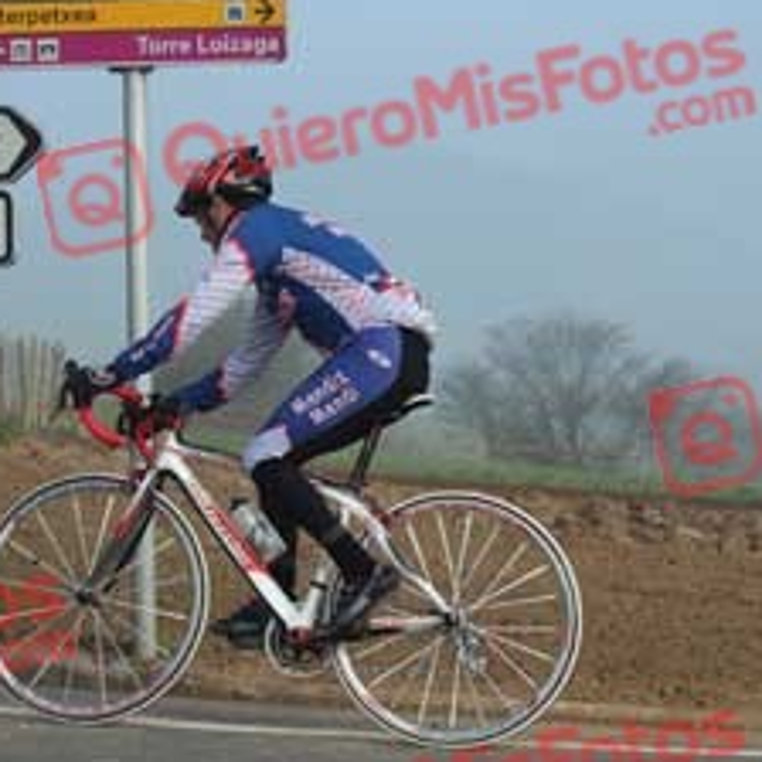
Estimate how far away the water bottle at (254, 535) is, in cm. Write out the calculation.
Opposite edges: (235, 498), (278, 558)
Actual size ~ 25.0 cm
Size in the image = sqrt((278 - 235)**2 + (558 - 498)**2) = 74 px
Focal length ~ 1900 px
Distance from the camera = focal length * actual size / size in the image = 1900 * 25.0 / 74 = 641.9 cm
